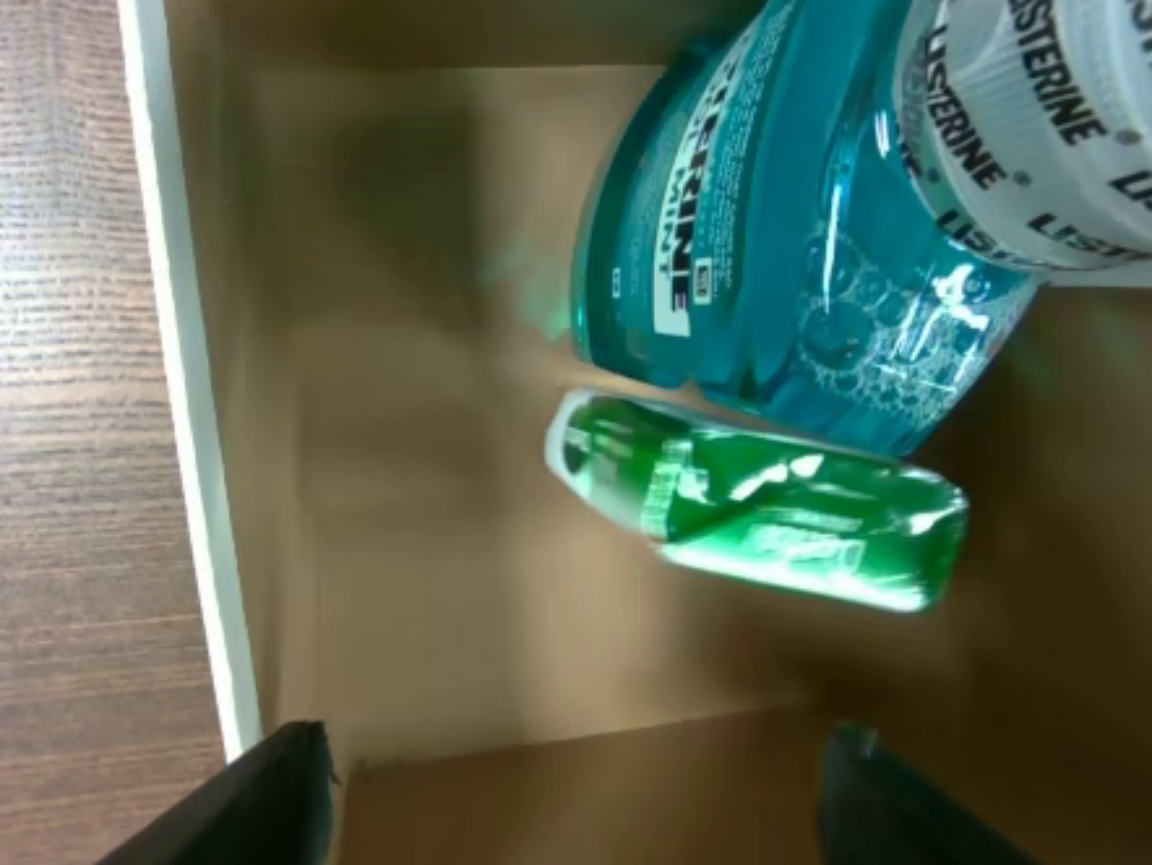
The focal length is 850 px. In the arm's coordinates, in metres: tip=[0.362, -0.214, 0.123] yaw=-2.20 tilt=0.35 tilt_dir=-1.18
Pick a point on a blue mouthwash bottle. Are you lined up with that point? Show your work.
Blue mouthwash bottle: at (777, 285)
Going straight down, the gripper lands at: (480, 515)
Error right in the image ≈ 0.034 m
Error up in the image ≈ 0.055 m
Image right, in the arm's axes = (cos(yaw), sin(yaw)) = (cos(-2.20), sin(-2.20)) = (-0.589, -0.808)
Image up, in the arm's axes = (-sin(yaw), cos(yaw)) = (0.808, -0.589)
Move = error right · image right + error up · image up = 0.034 · (-0.589, -0.808) + 0.055 · (0.808, -0.589) = (0.024, -0.060) m
Goal = tip + move = (0.362, -0.214) + (0.024, -0.060) = (0.386, -0.274) m
Distance to move = √(0.024² + (-0.060)²) = 0.065 m
Lined up (within 0.02 m)? 0.065 ≥ 0.02, so no
